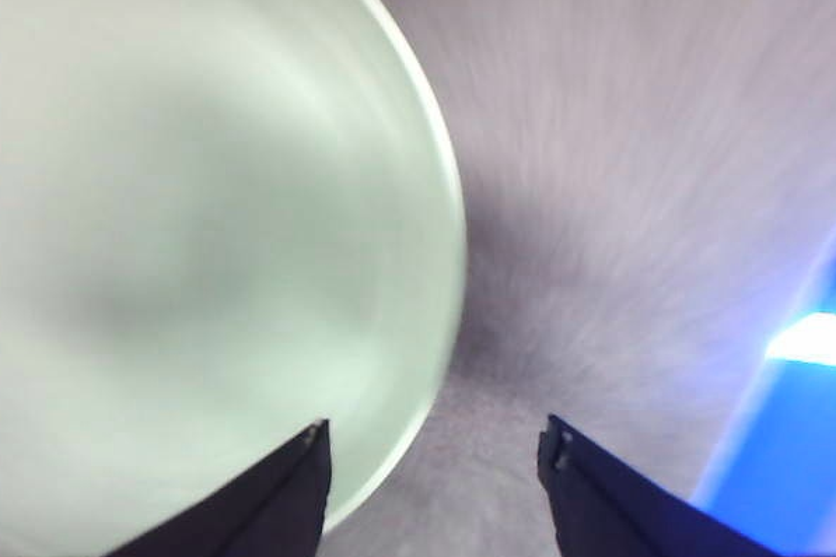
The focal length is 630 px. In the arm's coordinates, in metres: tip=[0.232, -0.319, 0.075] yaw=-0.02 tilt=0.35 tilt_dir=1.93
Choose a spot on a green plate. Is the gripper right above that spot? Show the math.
Green plate: at (191, 254)
Going straight down, the gripper lands at: (466, 387)
Offset right in the picture ≈ -0.084 m
Offset up in the picture ≈ 0.042 m
Picture right, in the arm's axes = (cos(yaw), sin(yaw)) = (cos(-0.02), sin(-0.02)) = (1.000, -0.020)
Picture up, in the arm's axes = (-sin(yaw), cos(yaw)) = (0.020, 1.000)
Move = offset right × picture right + offset up × picture up = -0.084 × (1.000, -0.020) + 0.042 × (0.020, 1.000) = (-0.083, 0.044) m
New position = tip + move = (0.232, -0.319) + (-0.083, 0.044) = (0.149, -0.275) m
Distance to move = √((-0.083)² + 0.044²) = 0.094 m
Lined up (within 0.02 m)? 0.094 ≥ 0.02, so no
